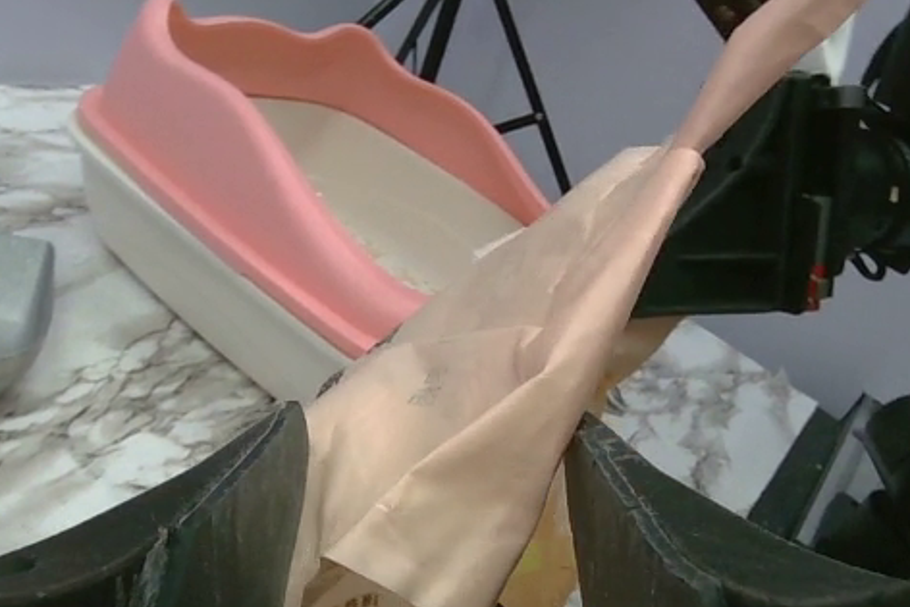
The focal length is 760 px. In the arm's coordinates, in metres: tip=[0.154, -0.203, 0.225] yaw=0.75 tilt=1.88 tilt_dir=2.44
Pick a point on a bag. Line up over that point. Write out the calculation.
Bag: pixel (432, 573)
Spot straight below the gripper: (433, 431)
Gap right in the picture ≈ 0.004 m
Gap up in the picture ≈ -0.026 m
Picture right, in the arm's axes = (cos(yaw), sin(yaw)) = (cos(0.75), sin(0.75)) = (0.732, 0.682)
Picture up, in the arm's axes = (-sin(yaw), cos(yaw)) = (-0.682, 0.732)
Move = gap right * picture right + gap up * picture up = 0.004 * (0.732, 0.682) + (-0.026) * (-0.682, 0.732) = (0.021, -0.016) m
New position = tip + move = (0.154, -0.203) + (0.021, -0.016) = (0.175, -0.219) m
Distance to move = sqrt(0.021^2 + (-0.016)^2) = 0.026 m
Already lined up (within 0.02 m)? 0.026 >= 0.02, so no
